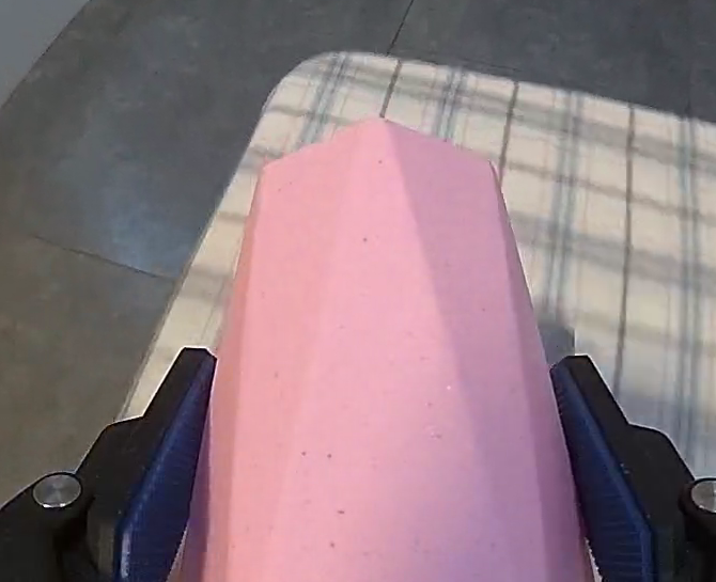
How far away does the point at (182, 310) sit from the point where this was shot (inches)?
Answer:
Approx. 15.9 in.
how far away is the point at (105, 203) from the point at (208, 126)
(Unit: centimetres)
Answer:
Approx. 23.3 cm.
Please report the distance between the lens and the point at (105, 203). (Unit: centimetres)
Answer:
Approx. 106.8 cm.
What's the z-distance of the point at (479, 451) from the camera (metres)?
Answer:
Approx. 0.085 m.
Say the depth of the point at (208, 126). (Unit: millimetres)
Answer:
Approx. 1136 mm.
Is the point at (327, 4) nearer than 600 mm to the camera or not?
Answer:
No.
